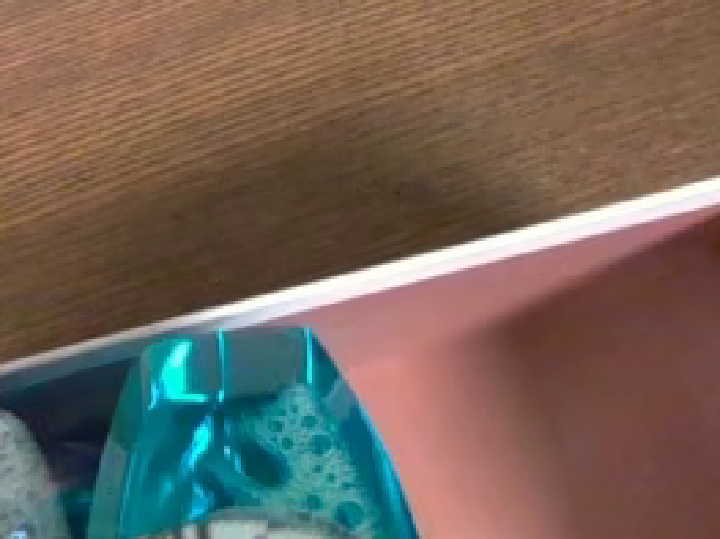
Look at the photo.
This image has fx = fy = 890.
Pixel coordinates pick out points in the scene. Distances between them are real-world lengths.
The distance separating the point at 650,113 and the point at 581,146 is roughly 2cm.
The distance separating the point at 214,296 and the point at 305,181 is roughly 4cm.
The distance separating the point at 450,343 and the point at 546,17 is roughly 10cm.
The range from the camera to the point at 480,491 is 23cm.
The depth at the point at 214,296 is 24cm.
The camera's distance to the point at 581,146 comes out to 26cm.
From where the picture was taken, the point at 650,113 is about 26cm away.
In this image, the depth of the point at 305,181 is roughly 25cm.
